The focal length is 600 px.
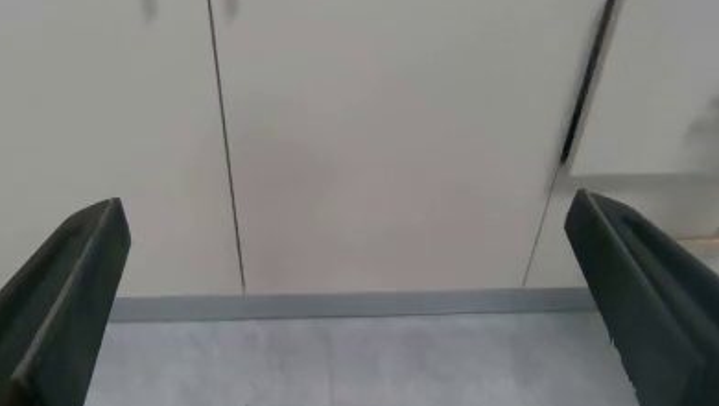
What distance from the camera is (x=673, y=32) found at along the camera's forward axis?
687 millimetres

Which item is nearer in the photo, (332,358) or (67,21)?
(67,21)

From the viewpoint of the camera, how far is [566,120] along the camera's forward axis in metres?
0.74

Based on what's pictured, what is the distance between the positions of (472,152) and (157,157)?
1.257ft

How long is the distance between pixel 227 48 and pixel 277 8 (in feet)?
0.23

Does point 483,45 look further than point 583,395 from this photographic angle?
No

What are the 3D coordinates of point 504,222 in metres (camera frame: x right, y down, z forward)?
(0.193, 0.027, 0.823)

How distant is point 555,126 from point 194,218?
46.4cm

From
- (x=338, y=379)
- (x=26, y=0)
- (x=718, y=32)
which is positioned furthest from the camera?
(x=338, y=379)

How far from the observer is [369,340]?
941 mm

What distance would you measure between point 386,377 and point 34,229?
0.54 meters

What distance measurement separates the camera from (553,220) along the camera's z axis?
32.65 inches

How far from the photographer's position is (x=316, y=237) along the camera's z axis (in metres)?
0.81

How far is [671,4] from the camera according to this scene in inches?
26.20

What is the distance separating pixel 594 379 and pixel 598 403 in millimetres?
43

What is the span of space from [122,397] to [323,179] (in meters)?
0.44

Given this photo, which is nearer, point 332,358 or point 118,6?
point 118,6

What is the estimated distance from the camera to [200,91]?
2.157 ft

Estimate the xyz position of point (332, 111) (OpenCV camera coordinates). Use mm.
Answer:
(-32, -104, 694)

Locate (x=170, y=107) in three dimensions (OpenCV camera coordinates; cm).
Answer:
(-21.5, -10.8, 66.5)

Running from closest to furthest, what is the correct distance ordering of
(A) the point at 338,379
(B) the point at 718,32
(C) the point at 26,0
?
(C) the point at 26,0
(B) the point at 718,32
(A) the point at 338,379

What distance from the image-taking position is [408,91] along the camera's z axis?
2.258ft

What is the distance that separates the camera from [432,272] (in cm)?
87.1
